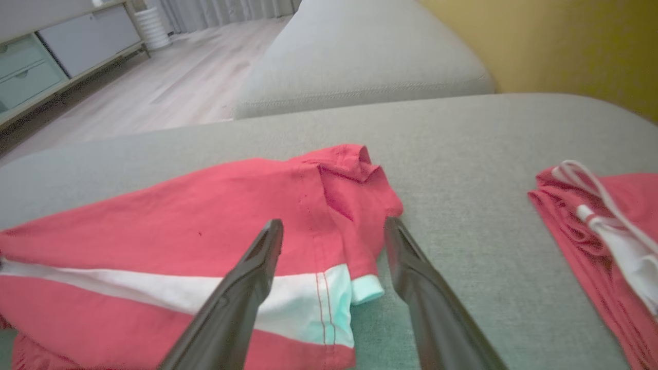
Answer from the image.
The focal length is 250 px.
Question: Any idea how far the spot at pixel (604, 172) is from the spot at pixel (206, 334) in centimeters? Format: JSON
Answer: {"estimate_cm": 32.1}

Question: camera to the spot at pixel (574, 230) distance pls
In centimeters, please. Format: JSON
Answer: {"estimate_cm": 16.8}

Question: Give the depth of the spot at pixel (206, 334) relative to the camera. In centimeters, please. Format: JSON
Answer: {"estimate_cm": 6.1}

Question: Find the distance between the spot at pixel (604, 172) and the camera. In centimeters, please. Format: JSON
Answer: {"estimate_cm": 21.4}

